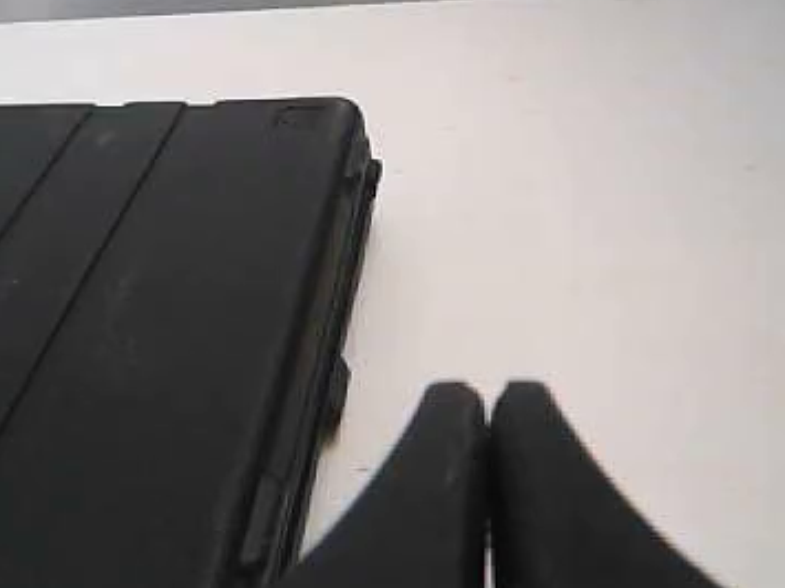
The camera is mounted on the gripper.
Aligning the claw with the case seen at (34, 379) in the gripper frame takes 12.4 cm left and 7.8 cm down.
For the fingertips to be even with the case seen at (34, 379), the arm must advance 17.8 cm.
